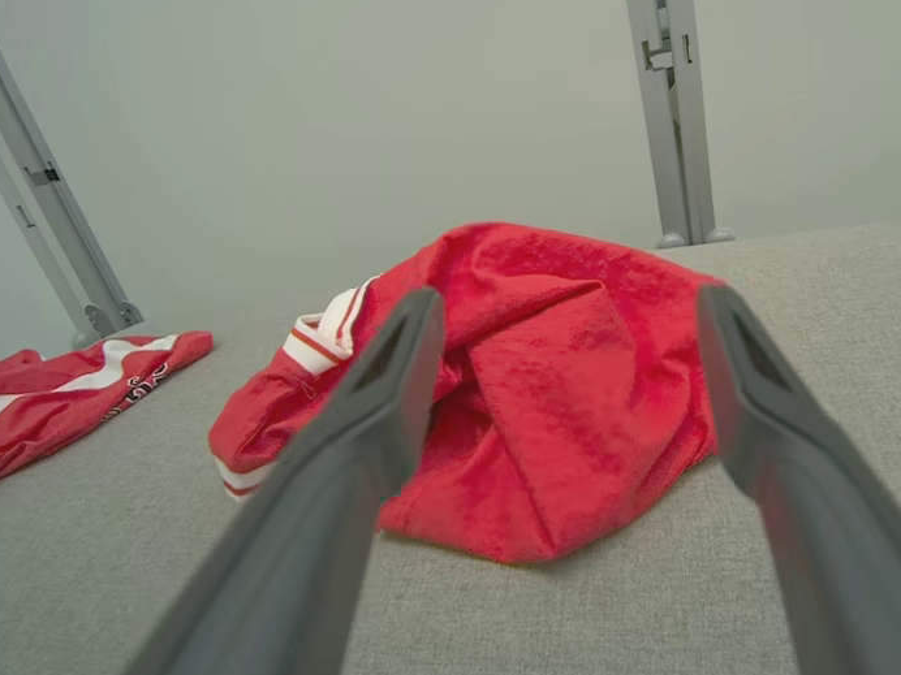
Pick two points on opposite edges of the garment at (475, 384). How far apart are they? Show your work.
Physical span ≈ 16.8 cm
Edge pixels: (436, 542), (515, 225)
Span in pixels = √((515 − 436)² + (542 − 225)²) = 327 px
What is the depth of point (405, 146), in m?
0.921
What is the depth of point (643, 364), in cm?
32.3
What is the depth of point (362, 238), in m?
1.002
